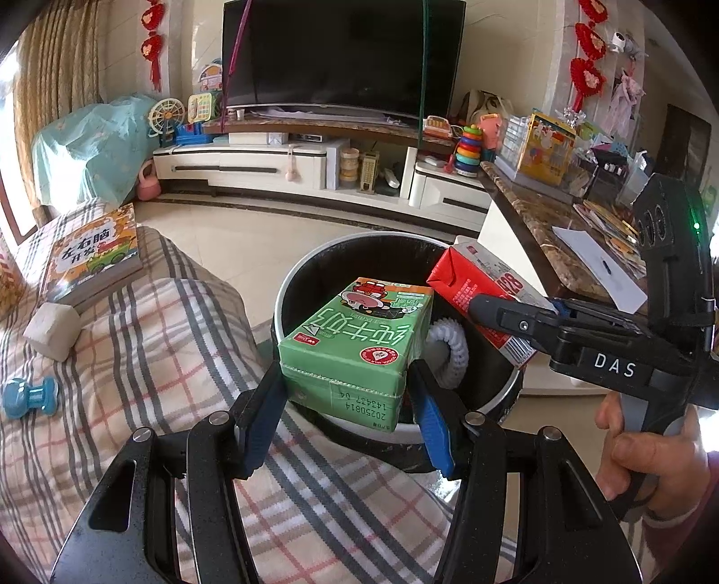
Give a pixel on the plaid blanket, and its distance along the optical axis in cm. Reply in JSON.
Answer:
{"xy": [148, 355], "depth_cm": 17.1}

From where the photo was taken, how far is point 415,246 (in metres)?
0.277

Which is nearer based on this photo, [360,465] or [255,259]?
[360,465]

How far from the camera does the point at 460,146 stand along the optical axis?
39.77 inches

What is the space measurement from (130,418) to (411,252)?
11.55 inches

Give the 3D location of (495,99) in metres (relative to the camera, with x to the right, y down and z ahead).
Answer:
(0.756, -0.987, 0.985)

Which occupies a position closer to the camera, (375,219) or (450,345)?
(450,345)

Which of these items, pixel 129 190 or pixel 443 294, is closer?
pixel 443 294

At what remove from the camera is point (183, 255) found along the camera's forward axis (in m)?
0.291

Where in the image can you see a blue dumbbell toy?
(29, 398)

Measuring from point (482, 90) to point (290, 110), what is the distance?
101.9cm

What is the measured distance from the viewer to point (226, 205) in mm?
1364

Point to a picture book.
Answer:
(92, 258)

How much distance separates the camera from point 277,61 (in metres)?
0.990

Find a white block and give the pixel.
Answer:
[52, 325]

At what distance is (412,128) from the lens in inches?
43.20

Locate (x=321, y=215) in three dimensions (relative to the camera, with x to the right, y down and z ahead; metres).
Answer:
(-0.119, -0.388, 1.311)

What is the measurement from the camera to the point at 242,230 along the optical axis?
1.193 meters

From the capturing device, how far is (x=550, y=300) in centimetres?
15.4

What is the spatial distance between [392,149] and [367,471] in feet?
4.756

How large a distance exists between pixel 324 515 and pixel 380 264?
0.764ft
